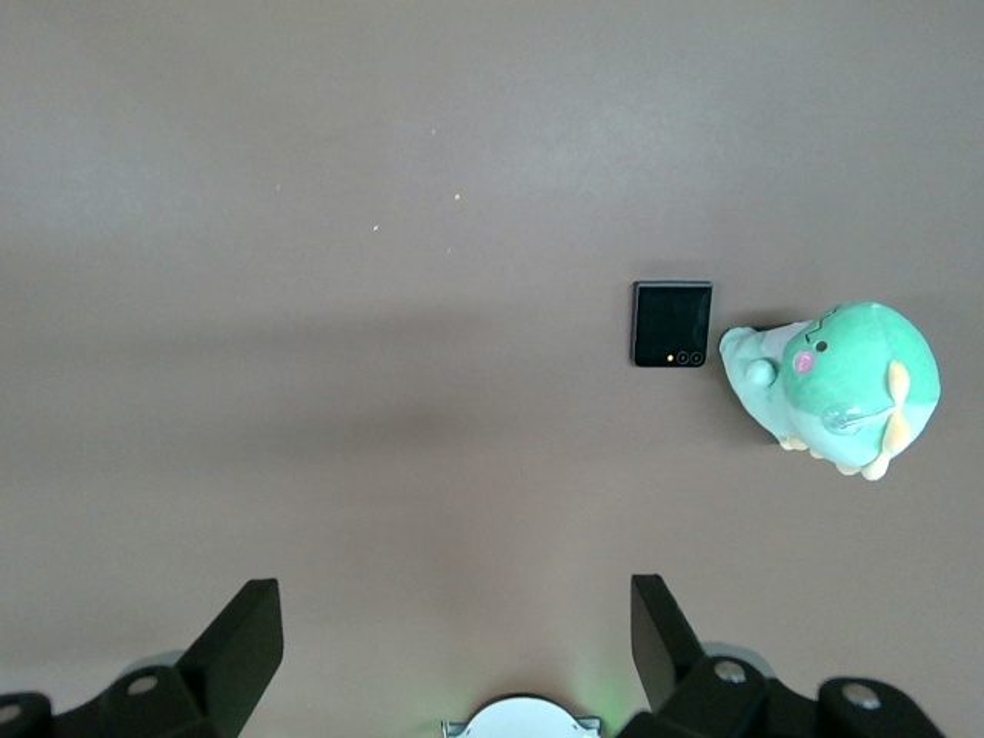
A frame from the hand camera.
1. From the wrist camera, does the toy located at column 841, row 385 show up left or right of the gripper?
right
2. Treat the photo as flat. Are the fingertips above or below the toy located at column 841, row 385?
below
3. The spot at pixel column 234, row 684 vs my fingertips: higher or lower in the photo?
lower
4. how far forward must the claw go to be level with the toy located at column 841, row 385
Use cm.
25.9 centimeters
